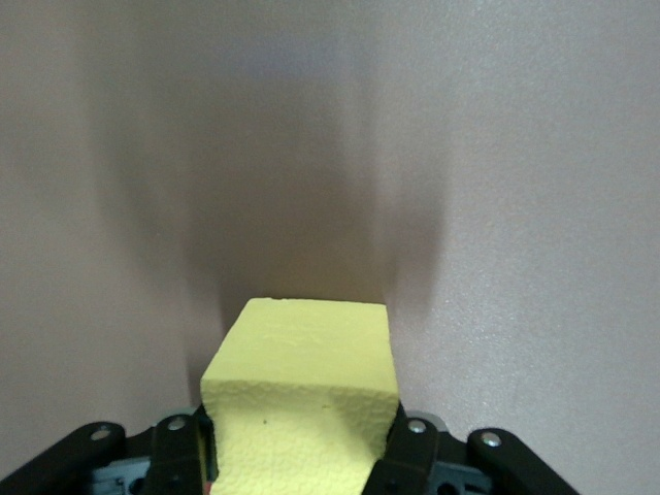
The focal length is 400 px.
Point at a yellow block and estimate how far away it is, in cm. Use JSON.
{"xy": [301, 392], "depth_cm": 11.3}
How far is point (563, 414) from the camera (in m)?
0.17
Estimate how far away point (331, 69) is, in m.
0.15
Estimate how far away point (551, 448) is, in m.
0.17
